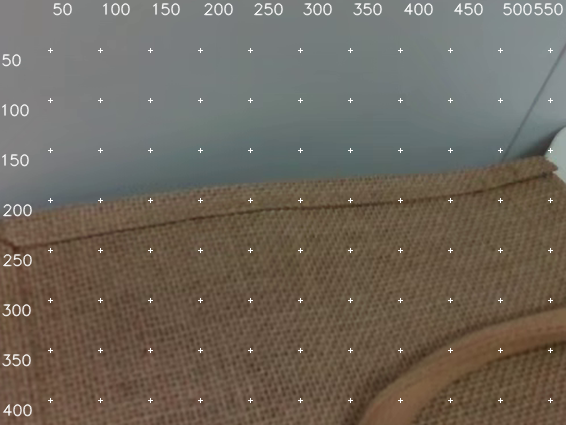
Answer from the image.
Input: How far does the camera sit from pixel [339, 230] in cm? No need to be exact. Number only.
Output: 28
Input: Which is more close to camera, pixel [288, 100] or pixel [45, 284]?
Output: pixel [45, 284]
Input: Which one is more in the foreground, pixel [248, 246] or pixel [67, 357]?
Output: pixel [67, 357]
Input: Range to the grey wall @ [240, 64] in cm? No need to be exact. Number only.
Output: 26
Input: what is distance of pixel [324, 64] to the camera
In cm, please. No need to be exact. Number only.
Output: 28
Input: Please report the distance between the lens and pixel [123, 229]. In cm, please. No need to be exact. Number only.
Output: 26
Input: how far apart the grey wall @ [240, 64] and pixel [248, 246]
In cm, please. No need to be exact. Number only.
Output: 7
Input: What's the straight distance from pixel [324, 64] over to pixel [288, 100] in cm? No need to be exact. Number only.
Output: 2
